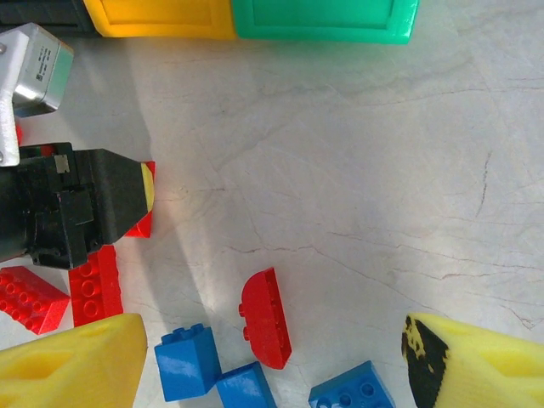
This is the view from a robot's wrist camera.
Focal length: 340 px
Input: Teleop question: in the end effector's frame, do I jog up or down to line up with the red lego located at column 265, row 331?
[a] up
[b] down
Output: b
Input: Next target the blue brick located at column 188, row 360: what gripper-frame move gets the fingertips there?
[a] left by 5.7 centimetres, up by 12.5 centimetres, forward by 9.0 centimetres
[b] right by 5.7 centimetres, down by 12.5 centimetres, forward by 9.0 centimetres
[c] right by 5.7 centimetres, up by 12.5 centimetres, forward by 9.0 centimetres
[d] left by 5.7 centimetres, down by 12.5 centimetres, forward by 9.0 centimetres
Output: d
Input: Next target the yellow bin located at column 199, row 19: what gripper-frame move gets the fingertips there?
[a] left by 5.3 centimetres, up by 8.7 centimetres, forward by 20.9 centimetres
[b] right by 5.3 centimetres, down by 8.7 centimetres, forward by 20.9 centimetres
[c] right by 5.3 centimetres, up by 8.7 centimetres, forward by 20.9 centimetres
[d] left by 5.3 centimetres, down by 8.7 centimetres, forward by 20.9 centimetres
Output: a
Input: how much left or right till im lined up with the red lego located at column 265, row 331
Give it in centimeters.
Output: left by 0.4 centimetres
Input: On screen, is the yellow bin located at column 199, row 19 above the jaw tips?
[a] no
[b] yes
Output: b
